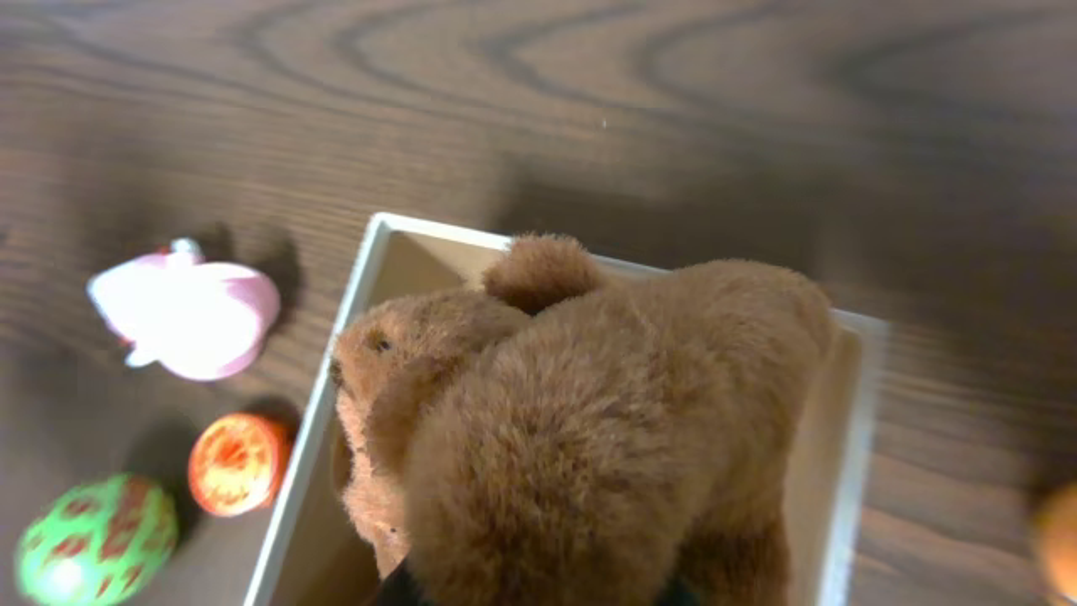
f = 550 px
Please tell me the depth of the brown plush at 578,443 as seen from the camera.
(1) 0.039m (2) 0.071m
2
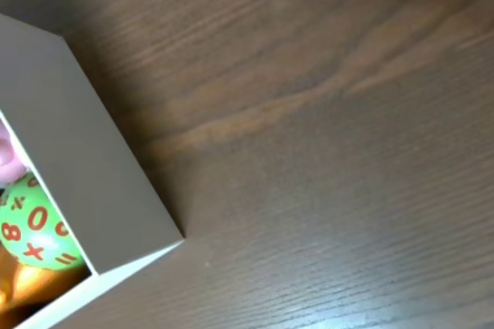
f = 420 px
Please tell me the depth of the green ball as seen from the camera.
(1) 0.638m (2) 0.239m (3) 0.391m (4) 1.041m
2
